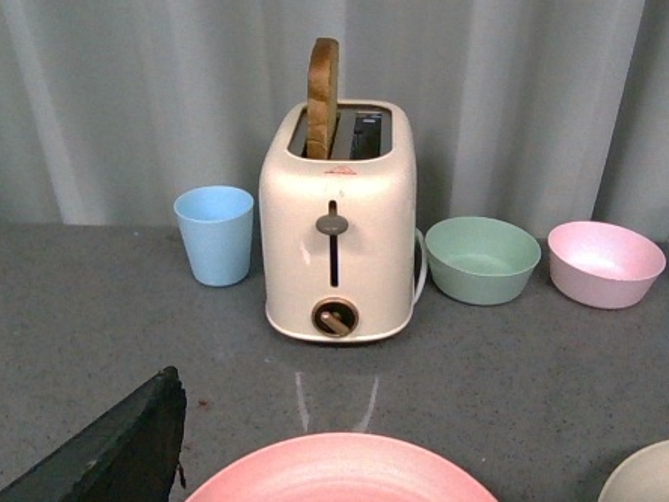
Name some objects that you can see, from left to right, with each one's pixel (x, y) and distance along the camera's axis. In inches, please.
- blue cup: [214, 222]; 22.3 in
- bread slice: [323, 79]; 19.1 in
- cream toaster: [338, 231]; 17.7 in
- green bowl: [482, 261]; 26.7 in
- pink bowl: [595, 264]; 26.6 in

